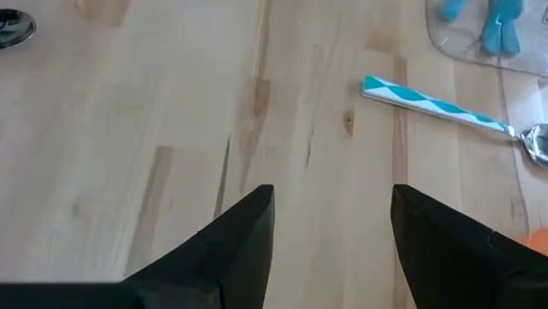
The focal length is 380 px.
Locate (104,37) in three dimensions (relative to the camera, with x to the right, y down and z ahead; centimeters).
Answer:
(-11.7, -8.1, 26.8)

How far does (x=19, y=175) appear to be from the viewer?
23.2cm

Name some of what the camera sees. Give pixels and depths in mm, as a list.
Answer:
- blue-patterned spoon (471, 118): 282 mm

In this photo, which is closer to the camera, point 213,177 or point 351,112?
point 213,177

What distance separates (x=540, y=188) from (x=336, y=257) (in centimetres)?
18.3

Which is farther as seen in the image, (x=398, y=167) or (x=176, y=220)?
(x=398, y=167)

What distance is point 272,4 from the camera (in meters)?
0.301

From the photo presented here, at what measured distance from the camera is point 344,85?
0.942 ft

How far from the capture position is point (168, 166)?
24.7 centimetres

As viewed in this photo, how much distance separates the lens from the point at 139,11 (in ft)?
0.917

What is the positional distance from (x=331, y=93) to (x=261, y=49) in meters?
0.063

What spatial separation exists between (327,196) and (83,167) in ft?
0.505

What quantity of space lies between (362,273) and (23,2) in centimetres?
29.1

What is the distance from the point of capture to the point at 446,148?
28.4 cm

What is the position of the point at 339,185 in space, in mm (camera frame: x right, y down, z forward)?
(45, 22, 260)

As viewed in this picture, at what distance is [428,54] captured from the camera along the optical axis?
0.311 meters

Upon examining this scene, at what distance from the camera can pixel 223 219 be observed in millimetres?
82

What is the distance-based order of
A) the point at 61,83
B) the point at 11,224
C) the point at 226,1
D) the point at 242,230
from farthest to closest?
the point at 226,1 → the point at 61,83 → the point at 11,224 → the point at 242,230
